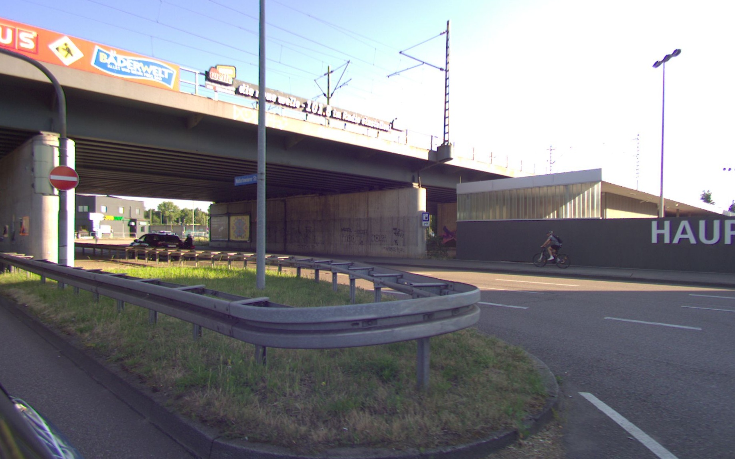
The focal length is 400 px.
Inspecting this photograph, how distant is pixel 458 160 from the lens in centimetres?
2808

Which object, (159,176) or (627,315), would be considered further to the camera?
(159,176)

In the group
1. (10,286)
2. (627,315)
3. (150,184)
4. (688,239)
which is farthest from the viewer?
(150,184)

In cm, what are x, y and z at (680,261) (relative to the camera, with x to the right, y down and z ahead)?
(1425, 143, 1830)

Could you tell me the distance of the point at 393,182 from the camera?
28.2 meters

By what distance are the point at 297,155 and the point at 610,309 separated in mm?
16886

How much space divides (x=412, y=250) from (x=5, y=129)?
21248 mm

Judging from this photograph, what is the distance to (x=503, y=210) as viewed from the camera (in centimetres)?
2382

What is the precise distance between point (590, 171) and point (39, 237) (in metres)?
24.1

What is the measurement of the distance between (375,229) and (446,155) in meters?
7.23

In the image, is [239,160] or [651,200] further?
[651,200]

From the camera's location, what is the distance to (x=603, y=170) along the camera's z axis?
20.5m

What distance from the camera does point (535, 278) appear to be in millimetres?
16691

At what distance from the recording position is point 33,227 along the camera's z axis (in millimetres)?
13918

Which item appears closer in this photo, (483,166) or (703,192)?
(483,166)

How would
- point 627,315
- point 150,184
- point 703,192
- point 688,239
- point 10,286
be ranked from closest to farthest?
point 627,315, point 10,286, point 688,239, point 150,184, point 703,192

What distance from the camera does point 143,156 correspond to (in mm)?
19377

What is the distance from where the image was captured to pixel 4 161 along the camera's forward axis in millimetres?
17750

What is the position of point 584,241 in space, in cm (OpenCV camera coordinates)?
(1128, 60, 2087)

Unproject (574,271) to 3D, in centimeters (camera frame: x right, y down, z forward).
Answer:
(943, 187, 1833)

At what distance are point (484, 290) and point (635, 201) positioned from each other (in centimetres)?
2415

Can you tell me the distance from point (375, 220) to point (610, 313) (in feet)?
70.8

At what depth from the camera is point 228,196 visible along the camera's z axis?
37.4 metres
